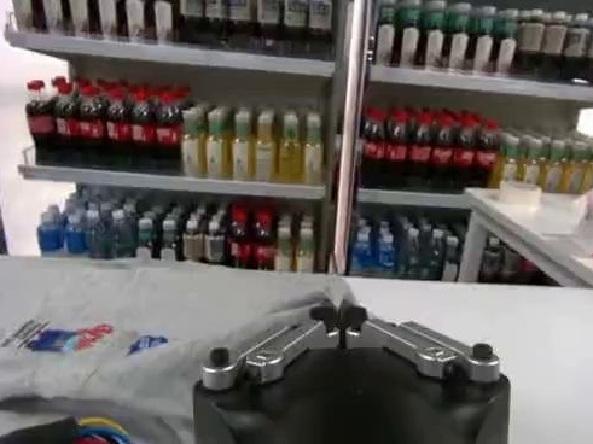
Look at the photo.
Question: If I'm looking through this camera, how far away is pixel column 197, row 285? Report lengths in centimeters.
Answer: In this image, the depth of pixel column 197, row 285 is roughly 45.4 centimeters.

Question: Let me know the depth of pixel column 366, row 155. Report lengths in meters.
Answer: From the lens, pixel column 366, row 155 is about 1.186 meters away.

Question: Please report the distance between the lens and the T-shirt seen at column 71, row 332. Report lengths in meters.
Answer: Measured from the camera, the T-shirt seen at column 71, row 332 is 0.363 meters away.

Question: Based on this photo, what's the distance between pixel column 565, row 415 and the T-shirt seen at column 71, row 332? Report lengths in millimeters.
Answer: Between pixel column 565, row 415 and the T-shirt seen at column 71, row 332, the distance is 417 millimeters.

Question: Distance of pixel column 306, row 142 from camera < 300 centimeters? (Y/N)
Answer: Y

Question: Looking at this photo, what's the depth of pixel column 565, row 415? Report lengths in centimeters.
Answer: Pixel column 565, row 415 has a depth from the camera of 29.0 centimeters.

